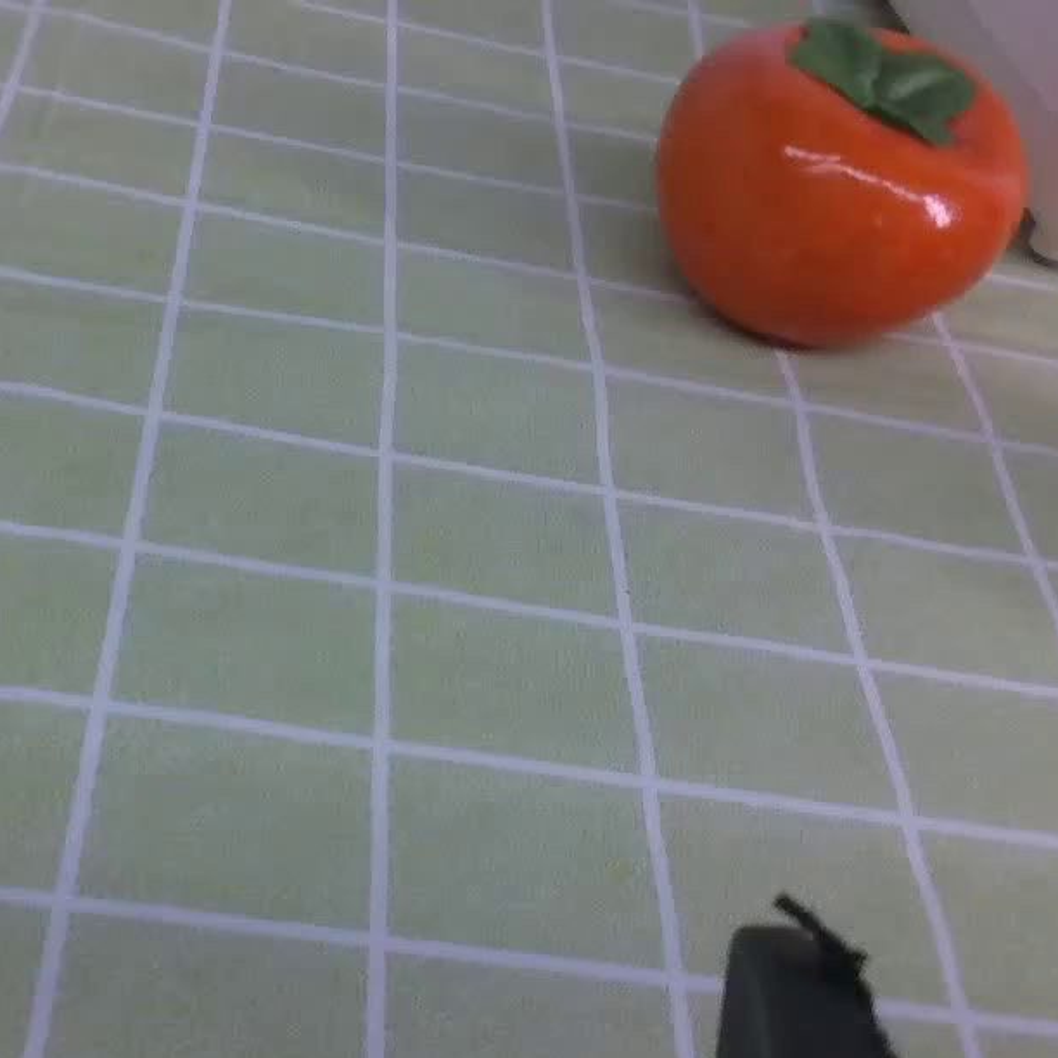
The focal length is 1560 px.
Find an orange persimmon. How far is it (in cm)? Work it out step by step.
Position in the image: (839, 184)
Opposite edges: (661, 218), (1020, 144)
Size in pixels = √((1020 - 661)² + (218 - 144)²) = 367 px
Physical size ≈ 8.3 cm
Distance = focal length · physical size / size in pixels = 1560 · 8.3 / 367 = 35.3 cm
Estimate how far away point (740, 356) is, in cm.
37.4
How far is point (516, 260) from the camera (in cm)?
38.3
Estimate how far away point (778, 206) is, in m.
0.345
